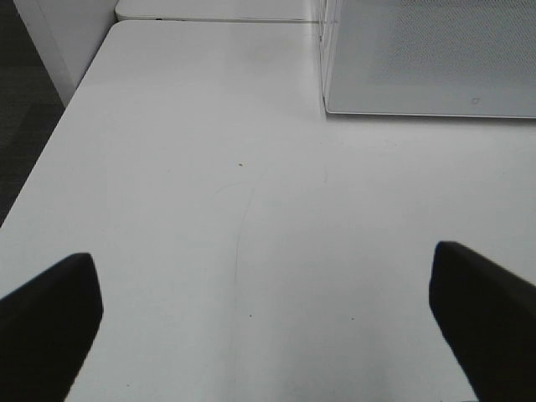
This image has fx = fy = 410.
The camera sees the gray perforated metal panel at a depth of 46.1 cm.
